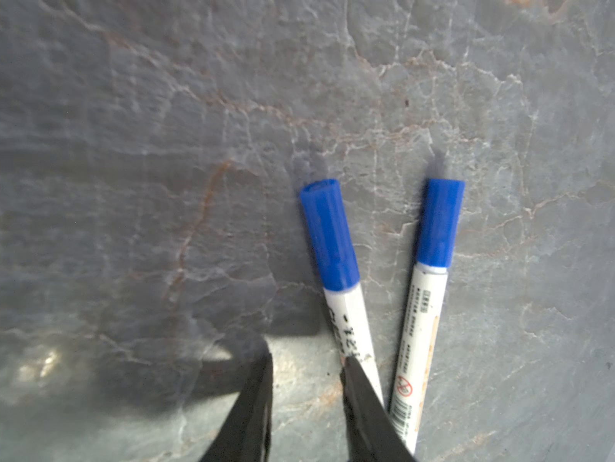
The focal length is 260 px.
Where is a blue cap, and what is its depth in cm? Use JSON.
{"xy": [320, 196], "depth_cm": 8.0}
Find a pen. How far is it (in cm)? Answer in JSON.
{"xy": [443, 199], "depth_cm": 10.3}
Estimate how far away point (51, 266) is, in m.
0.064
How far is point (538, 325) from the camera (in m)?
0.196
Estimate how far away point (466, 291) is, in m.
0.144
